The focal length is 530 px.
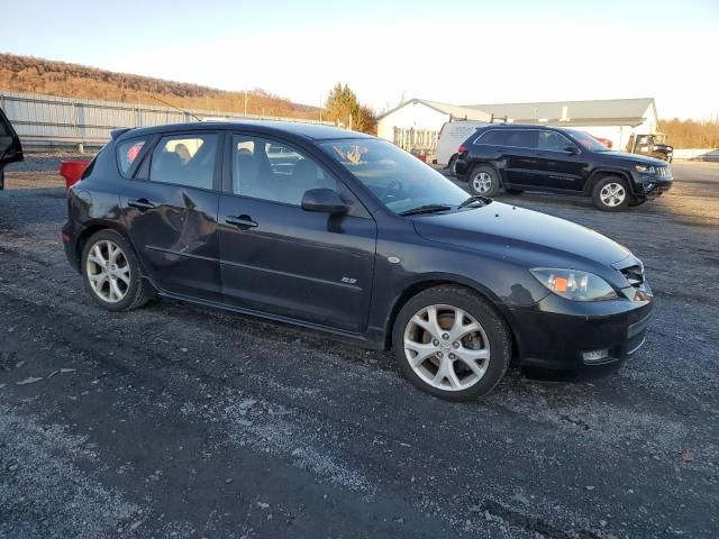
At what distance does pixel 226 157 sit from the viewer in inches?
158

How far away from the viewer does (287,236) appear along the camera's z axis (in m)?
3.66

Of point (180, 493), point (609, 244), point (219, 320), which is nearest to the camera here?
point (180, 493)

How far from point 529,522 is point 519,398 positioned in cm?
115

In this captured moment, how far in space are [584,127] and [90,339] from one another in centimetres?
5896

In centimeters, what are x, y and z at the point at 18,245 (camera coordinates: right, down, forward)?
(-433, -31, 677)

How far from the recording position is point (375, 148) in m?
4.30

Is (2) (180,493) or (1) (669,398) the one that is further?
(1) (669,398)

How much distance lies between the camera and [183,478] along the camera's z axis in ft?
8.22

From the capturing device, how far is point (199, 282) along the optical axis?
4133 mm

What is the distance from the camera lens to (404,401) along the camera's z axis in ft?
10.8

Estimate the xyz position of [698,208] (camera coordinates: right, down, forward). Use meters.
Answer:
(8.29, -1.50, 13.05)

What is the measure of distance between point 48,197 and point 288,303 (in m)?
9.23

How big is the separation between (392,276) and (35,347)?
2.63 meters

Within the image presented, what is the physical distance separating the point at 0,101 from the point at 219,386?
23.7 m

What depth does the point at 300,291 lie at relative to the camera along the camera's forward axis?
3697 mm

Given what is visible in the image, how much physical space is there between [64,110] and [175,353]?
24.1 metres

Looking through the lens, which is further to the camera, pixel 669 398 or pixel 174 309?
pixel 174 309

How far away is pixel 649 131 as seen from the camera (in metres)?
62.3

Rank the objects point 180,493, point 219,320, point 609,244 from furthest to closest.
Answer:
point 219,320
point 609,244
point 180,493

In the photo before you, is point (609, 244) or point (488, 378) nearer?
point (488, 378)

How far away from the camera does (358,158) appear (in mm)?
3910

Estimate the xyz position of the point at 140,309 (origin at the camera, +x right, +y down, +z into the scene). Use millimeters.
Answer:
(-1924, 351, 4695)
